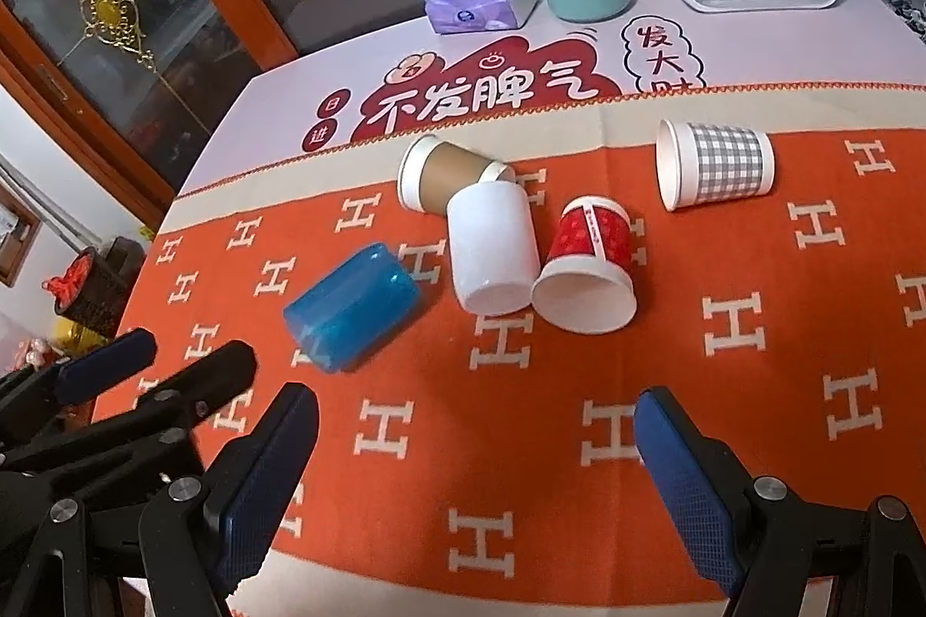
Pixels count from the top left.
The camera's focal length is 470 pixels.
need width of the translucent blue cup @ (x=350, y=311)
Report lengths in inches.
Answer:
2.8
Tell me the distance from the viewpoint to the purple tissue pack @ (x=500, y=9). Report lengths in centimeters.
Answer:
57.2
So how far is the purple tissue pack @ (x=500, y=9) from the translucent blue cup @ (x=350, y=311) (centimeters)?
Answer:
46.2
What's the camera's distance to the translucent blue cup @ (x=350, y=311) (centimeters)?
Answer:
36.2
